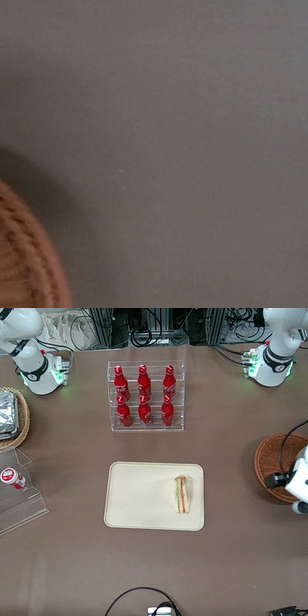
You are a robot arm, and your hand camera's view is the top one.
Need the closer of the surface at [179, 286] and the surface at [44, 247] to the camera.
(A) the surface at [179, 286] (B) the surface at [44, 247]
B
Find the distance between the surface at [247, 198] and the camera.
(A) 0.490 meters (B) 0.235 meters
A
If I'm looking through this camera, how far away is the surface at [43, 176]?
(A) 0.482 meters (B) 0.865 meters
A
